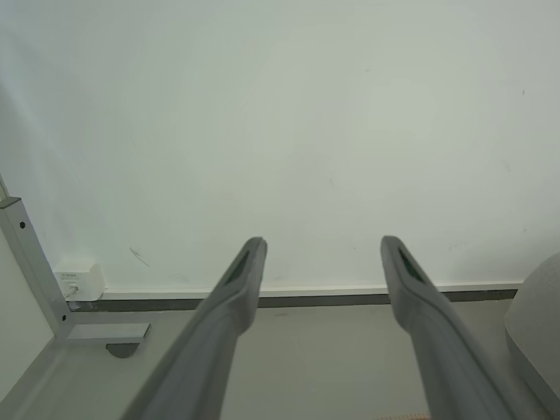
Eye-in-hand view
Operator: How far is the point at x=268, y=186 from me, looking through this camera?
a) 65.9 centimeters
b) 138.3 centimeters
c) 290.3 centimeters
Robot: a
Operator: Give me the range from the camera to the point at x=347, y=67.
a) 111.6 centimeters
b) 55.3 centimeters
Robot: b
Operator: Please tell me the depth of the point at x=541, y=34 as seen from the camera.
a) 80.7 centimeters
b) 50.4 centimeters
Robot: b
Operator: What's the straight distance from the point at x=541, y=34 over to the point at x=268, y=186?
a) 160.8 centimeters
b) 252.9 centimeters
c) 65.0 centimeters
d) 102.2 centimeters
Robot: c
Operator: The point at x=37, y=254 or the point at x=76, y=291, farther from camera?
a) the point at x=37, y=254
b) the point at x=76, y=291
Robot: b
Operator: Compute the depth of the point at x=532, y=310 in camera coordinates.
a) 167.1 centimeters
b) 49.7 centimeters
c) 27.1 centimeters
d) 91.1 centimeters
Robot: b
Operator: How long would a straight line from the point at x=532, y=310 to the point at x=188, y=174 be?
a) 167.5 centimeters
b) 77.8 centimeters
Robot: b
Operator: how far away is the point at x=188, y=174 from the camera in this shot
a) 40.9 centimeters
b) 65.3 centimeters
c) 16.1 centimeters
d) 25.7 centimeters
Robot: b
